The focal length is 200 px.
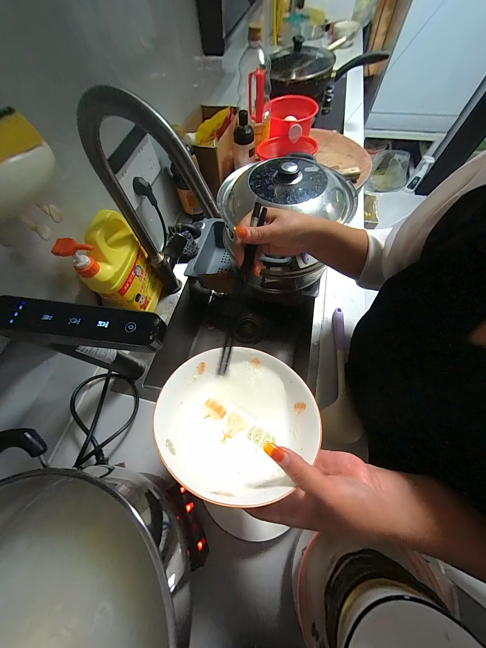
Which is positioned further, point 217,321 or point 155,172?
point 217,321

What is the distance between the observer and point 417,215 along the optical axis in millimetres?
261

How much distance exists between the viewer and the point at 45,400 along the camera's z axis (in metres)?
0.41

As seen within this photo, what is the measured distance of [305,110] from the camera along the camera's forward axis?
0.77 meters

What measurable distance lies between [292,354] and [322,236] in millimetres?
451

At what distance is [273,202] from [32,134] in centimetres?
33.3

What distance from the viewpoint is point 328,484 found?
0.17 m

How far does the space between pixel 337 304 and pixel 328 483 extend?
444mm

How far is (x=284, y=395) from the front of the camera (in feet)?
0.92

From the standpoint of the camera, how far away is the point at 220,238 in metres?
0.66

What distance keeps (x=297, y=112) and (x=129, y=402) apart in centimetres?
111.8

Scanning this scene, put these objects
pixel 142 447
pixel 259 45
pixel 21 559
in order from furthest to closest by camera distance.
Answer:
pixel 259 45
pixel 142 447
pixel 21 559

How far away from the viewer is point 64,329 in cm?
21.6

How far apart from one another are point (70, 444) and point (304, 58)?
158.8 centimetres

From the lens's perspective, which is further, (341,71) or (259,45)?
(341,71)

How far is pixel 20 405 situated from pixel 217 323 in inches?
23.92

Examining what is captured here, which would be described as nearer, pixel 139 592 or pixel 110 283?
pixel 139 592

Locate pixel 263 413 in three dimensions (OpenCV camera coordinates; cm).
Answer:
(2.7, 12.1, 27.6)

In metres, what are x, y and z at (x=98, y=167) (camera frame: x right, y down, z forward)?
(-0.215, -0.233, 0.304)

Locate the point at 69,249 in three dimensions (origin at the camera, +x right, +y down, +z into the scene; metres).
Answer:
(-0.259, -0.110, 0.304)

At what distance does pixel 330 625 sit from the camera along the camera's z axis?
0.22 meters

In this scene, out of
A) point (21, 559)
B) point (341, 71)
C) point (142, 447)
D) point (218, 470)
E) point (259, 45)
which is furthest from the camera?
point (341, 71)

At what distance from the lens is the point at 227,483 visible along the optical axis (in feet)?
0.69
